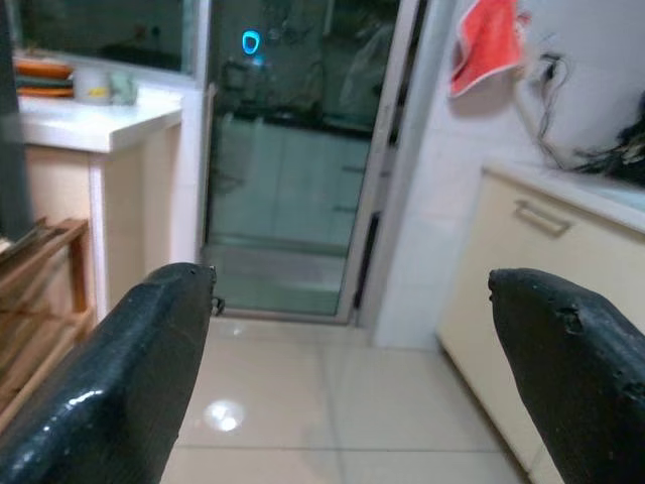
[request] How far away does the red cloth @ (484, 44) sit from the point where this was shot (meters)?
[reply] ~1.033 meters
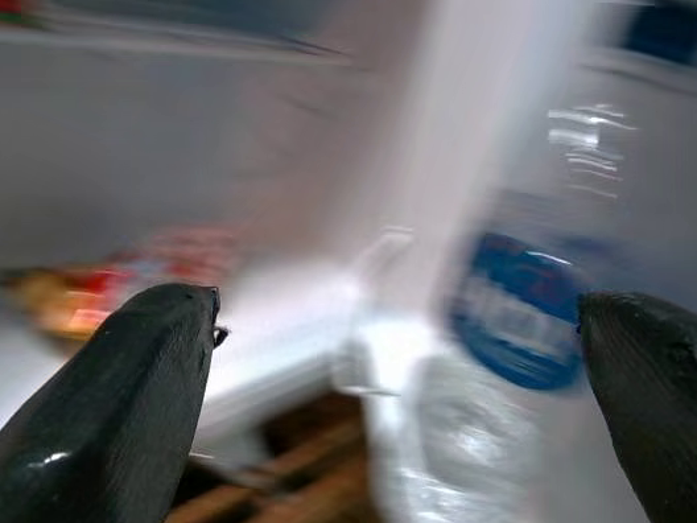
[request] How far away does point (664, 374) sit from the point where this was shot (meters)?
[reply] ~0.072 meters
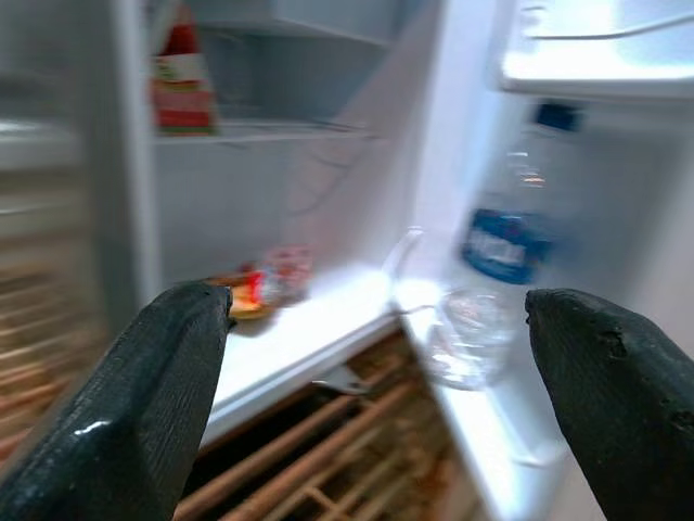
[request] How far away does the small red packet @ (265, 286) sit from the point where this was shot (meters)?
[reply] ~0.473 meters
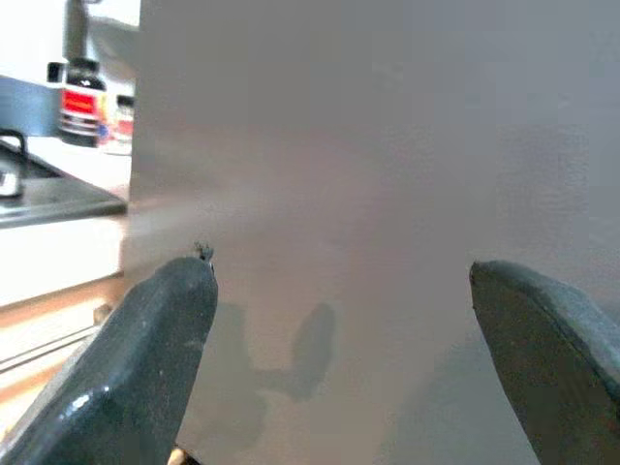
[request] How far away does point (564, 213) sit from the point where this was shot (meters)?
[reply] ~0.191 meters
